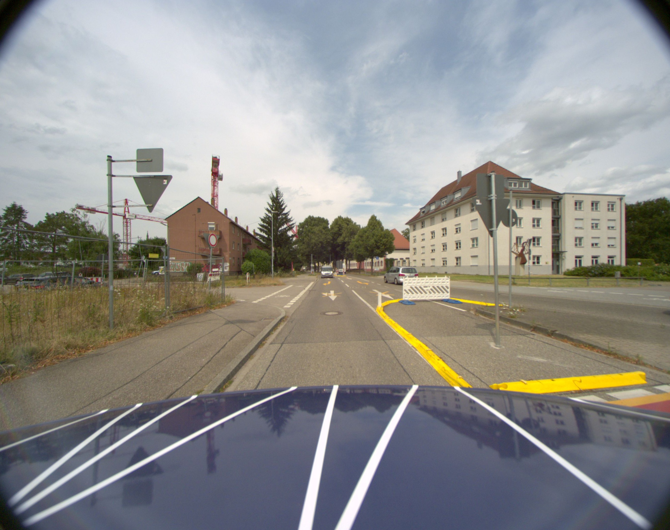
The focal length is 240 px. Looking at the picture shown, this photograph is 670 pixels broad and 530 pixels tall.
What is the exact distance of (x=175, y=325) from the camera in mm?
6277

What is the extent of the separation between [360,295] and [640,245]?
8075 centimetres

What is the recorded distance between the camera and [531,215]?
33725 mm

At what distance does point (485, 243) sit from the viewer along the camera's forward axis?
3318 cm

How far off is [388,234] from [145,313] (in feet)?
130

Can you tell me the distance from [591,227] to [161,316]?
52.2m

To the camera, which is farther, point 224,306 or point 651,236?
point 651,236

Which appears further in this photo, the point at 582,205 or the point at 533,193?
the point at 582,205

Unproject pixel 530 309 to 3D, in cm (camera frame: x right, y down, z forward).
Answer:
(737, 159, 894)

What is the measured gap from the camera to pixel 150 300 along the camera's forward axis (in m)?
6.35

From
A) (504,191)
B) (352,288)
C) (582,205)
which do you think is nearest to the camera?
(504,191)

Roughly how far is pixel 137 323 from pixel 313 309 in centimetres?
558

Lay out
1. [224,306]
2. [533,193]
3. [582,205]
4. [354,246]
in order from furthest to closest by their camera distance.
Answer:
1. [354,246]
2. [582,205]
3. [533,193]
4. [224,306]

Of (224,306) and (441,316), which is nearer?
(441,316)

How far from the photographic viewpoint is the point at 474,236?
115ft

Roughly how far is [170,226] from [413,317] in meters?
42.1

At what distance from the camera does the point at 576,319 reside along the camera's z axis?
7174 mm

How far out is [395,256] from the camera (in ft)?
241

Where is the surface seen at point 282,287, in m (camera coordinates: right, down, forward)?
(-4.77, 1.74, 20.93)

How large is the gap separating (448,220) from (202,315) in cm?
4264

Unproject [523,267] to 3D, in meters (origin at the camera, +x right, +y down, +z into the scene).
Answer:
(23.76, 0.05, 29.88)

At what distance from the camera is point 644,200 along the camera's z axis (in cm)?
5557

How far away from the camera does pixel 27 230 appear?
6562 centimetres
